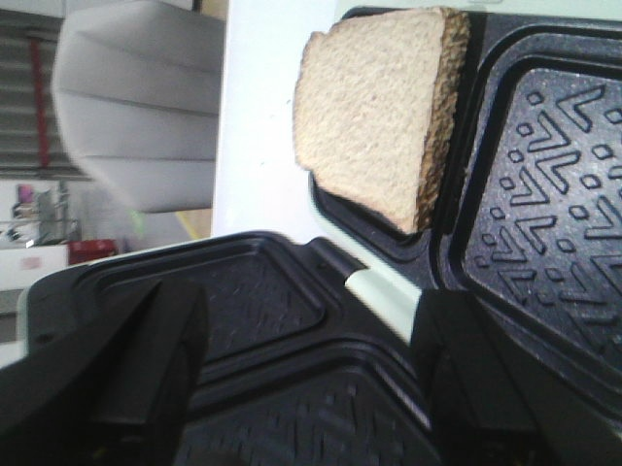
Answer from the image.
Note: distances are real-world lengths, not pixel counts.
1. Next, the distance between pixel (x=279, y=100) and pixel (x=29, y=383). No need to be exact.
Approximately 46 cm.
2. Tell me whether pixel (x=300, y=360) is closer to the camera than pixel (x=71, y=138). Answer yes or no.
Yes.
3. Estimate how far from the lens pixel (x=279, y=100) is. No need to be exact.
Approximately 51 cm.
